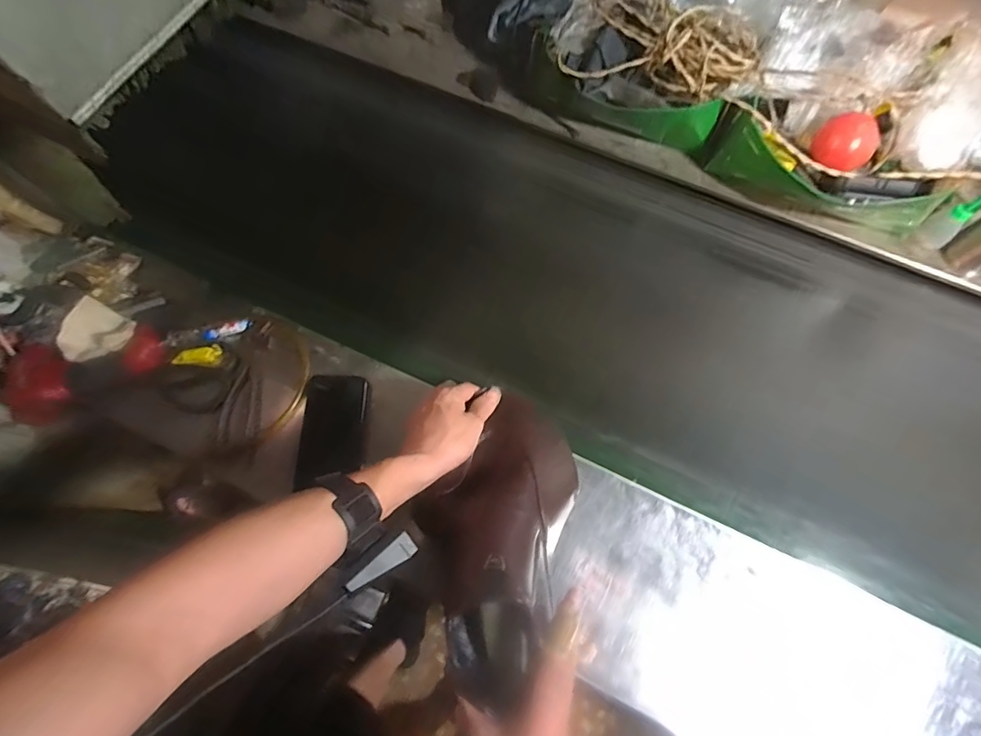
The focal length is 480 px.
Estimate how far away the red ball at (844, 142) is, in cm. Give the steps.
Edge pixels: (810, 142), (880, 142)
Real span ~ 10.1 cm
Span in pixels = 880 - 810 = 70 px
Depth = focal length * real span / span in pixels = 480 * 10.1 / 70 = 69.3 cm
